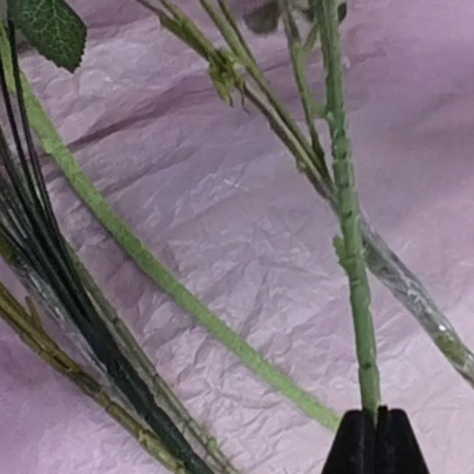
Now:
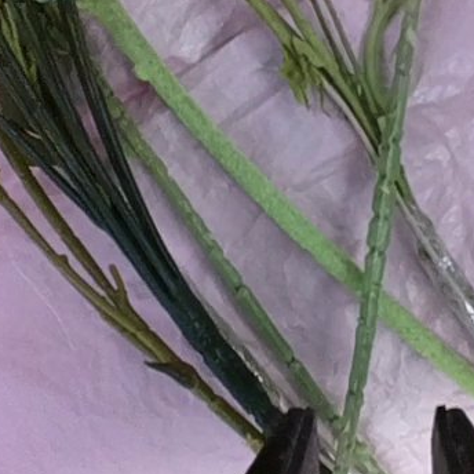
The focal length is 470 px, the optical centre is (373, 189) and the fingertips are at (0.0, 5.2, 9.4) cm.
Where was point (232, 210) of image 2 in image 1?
[98, 261]
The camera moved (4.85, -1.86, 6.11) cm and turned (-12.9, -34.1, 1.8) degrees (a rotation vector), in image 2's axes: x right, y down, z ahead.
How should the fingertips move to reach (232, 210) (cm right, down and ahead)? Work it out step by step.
In image 1: (98, 261)
Lens distortion: too large to triangulate
Depth by eye ≈ 14.3 cm
Right of the camera = (x - centre x) × depth / focal length = (232 - 373) × 14.3 / 470 = -4.3 cm
Down from the camera = (y - centre y) × depth / focal length = (210 - 189) × 14.3 / 470 = 0.6 cm
From the fingertips = (right, down, depth) - fingertips = (-4.3, 0.6, 14.3) - (0.0, 5.2, 9.4) = (-4.3, -4.6, 4.9) cm
Between the fingers? no
